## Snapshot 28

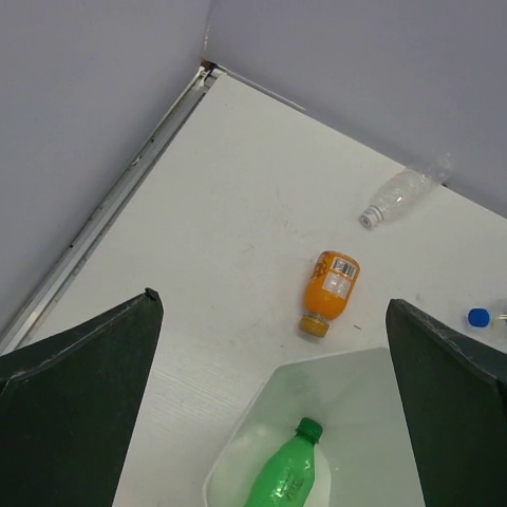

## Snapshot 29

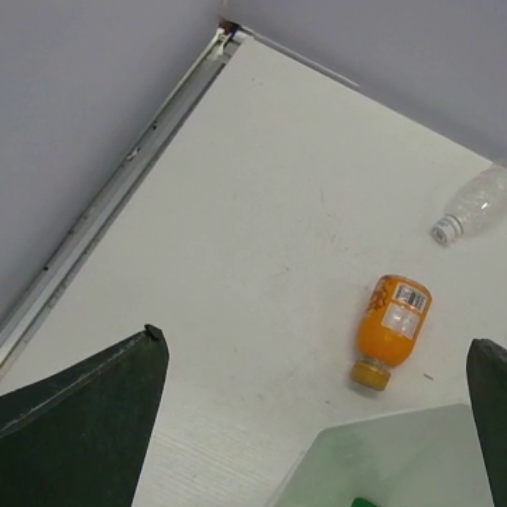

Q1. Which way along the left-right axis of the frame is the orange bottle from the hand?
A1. Right.

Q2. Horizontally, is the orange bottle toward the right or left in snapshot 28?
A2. Right.

